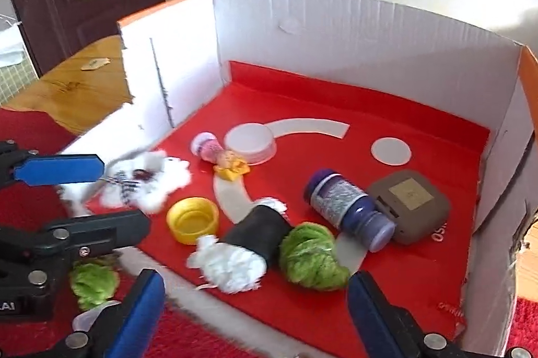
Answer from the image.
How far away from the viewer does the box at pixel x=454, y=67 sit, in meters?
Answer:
0.198
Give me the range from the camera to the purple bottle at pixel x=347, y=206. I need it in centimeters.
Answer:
17.9
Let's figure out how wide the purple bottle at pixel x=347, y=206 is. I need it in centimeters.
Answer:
2.6
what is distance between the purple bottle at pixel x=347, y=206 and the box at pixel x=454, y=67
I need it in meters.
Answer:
0.146
